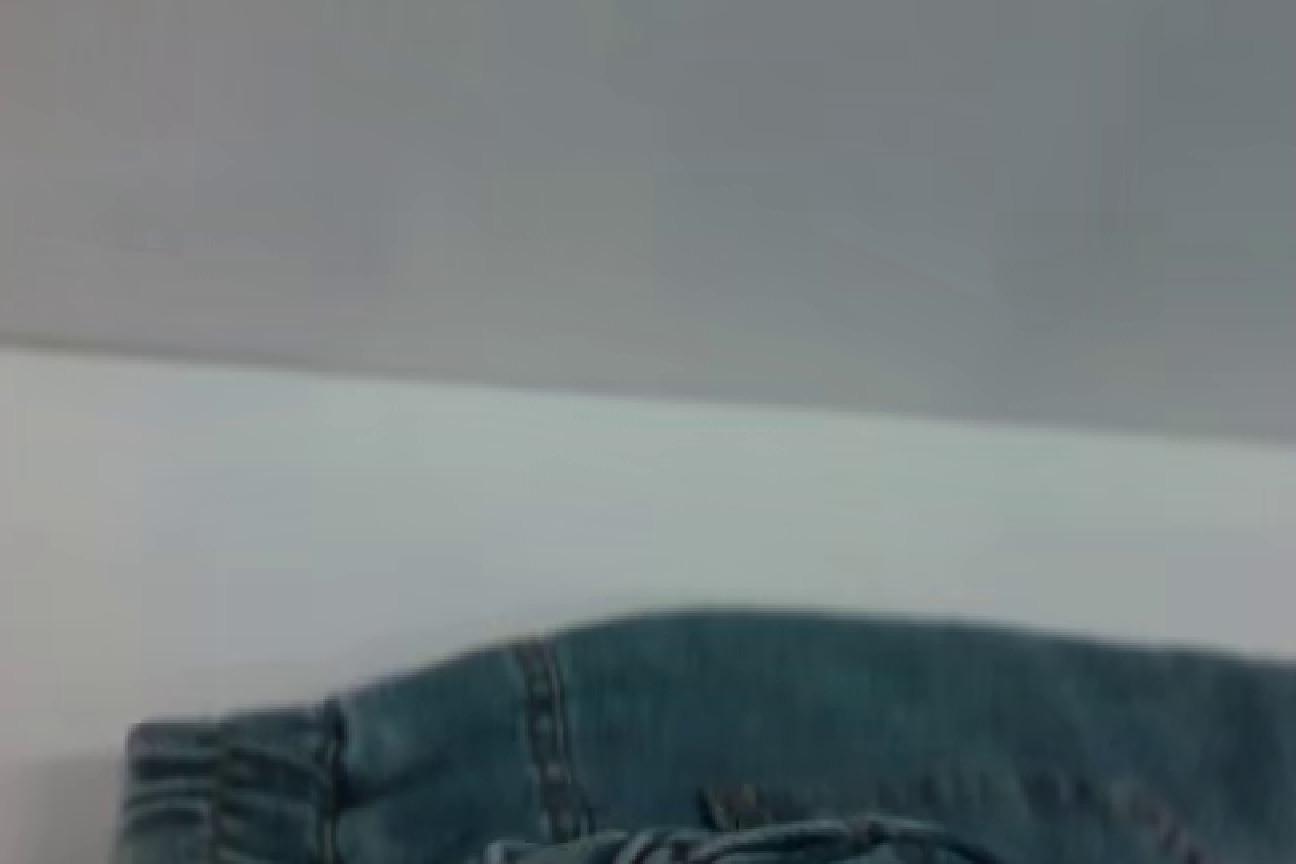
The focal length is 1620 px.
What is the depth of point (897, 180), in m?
0.424
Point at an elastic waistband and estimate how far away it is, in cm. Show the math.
Location: (225, 846)
Edges: (118, 840), (334, 845)
Apparent size = √((334 - 118)² + (845 - 840)²) = 216 px
Actual size ≈ 4.1 cm
Depth = focal length · actual size / apparent size = 1620 · 4.1 / 216 = 30.7 cm
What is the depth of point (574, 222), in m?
0.421
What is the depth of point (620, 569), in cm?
39.7
